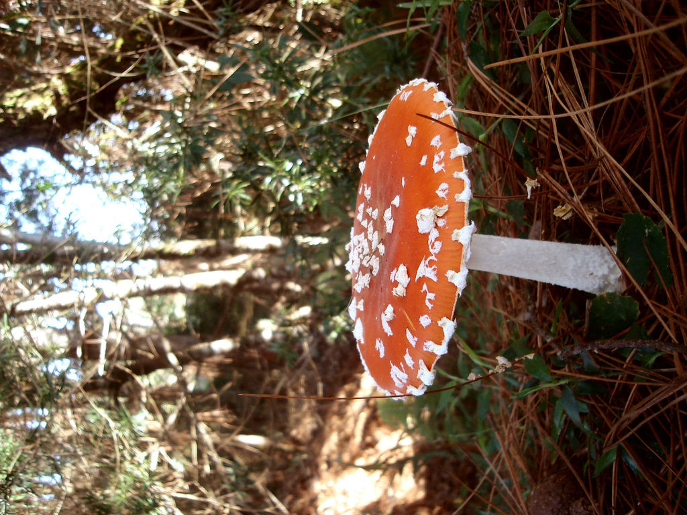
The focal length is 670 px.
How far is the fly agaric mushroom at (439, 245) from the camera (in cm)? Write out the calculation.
Edges: (423, 79), (394, 396)
Actual size ≈ 13.7 cm
Size in the image = sqrt((423 - 394)^2 + (396 - 79)^2) = 318 px
Depth = focal length * actual size / size in the image = 670 * 13.7 / 318 = 28.9 cm
